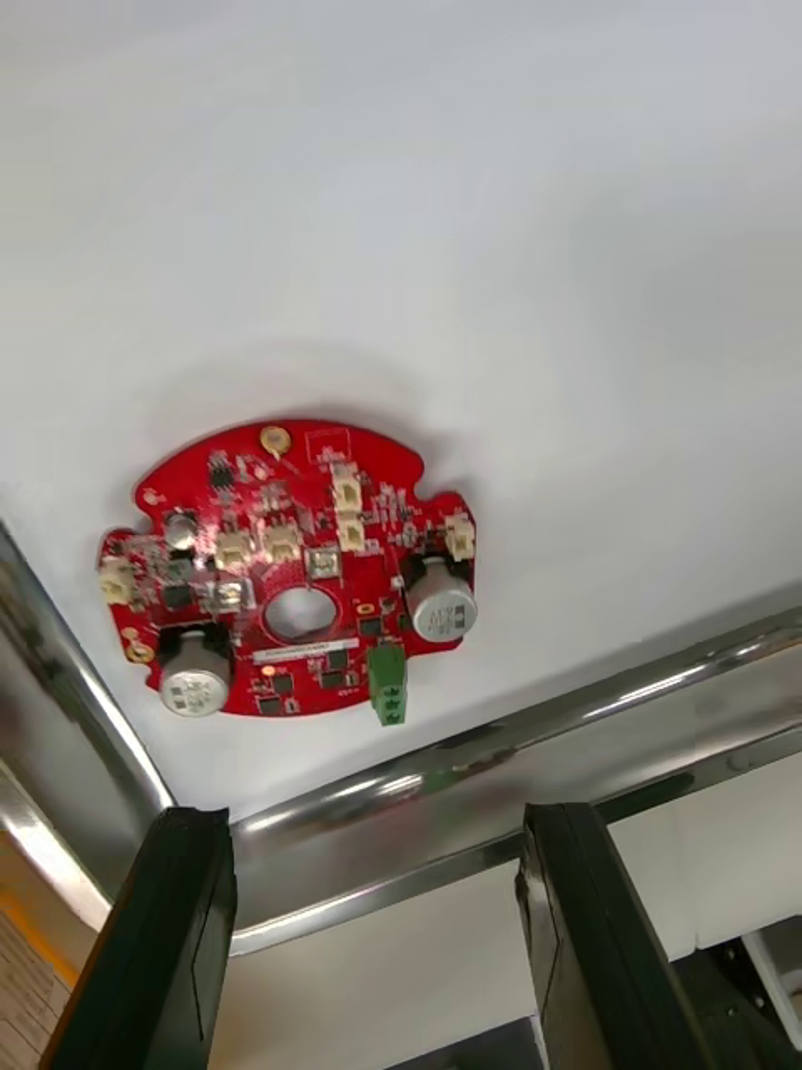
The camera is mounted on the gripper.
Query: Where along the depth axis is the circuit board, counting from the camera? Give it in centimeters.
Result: 15.0
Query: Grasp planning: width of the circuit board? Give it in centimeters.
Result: 8.8
